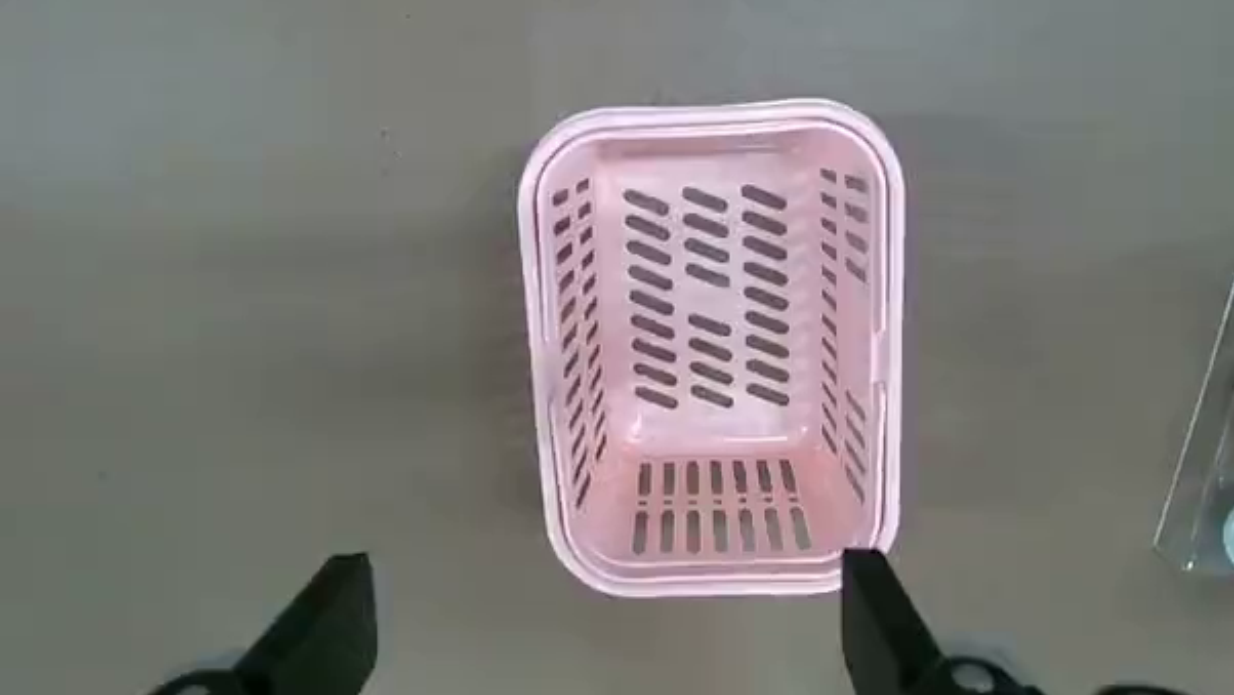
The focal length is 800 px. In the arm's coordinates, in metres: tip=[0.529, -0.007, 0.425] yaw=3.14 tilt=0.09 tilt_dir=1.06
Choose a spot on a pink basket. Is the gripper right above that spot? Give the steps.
Pink basket: pixel (712, 343)
Going straight down, the gripper lands at: (675, 240)
Error right in the picture ≈ 0.026 m
Error up in the picture ≈ -0.076 m
Picture right, in the arm's axes = (cos(yaw), sin(yaw)) = (cos(3.14), sin(3.14)) = (-1.000, 0.002)
Picture up, in the arm's axes = (-sin(yaw), cos(yaw)) = (-0.002, -1.000)
Move = error right × picture right + error up × picture up = 0.026 × (-1.000, 0.002) + (-0.076) × (-0.002, -1.000) = (-0.026, 0.076) m
Target = tip + move = (0.529, -0.007) + (-0.026, 0.076) = (0.503, 0.069) m
Distance to move = √((-0.026)² + 0.076²) = 0.080 m
Lined up (within 0.02 m)? 0.080 ≥ 0.02, so no
